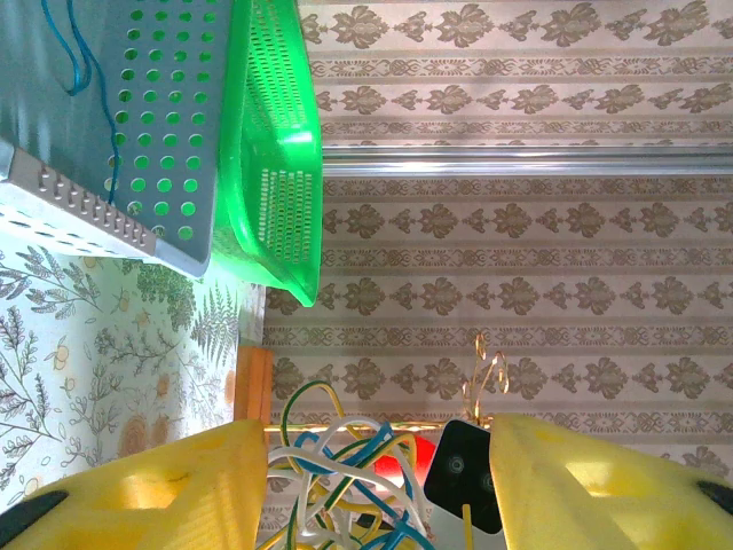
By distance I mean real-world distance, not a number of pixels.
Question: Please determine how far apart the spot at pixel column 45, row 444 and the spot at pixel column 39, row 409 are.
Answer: 2.0 centimetres.

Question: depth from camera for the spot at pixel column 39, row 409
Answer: 23.6 centimetres.

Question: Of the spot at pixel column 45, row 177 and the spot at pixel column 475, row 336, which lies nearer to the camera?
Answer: The spot at pixel column 45, row 177.

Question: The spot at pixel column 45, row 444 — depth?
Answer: 23.9 centimetres.

